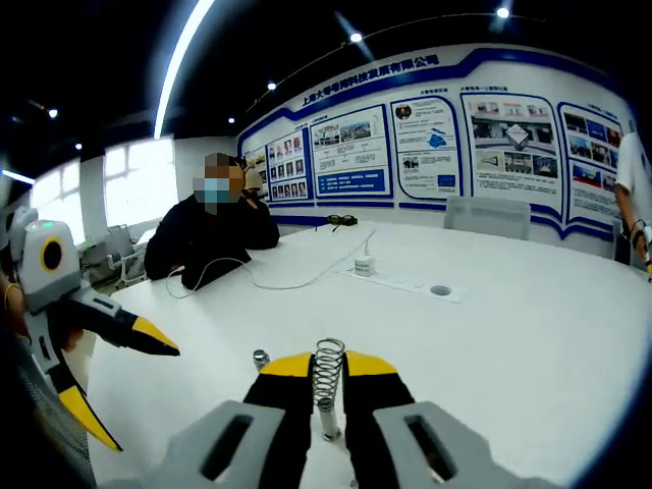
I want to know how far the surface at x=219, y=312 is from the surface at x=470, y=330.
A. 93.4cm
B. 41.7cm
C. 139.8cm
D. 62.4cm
B. 41.7cm
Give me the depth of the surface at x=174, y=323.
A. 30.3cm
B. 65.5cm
A. 30.3cm
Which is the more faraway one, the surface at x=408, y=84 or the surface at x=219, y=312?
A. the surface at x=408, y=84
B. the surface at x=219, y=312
A. the surface at x=408, y=84
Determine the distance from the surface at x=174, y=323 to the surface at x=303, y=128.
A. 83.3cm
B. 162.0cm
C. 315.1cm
C. 315.1cm
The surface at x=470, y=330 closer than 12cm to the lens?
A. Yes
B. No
B. No
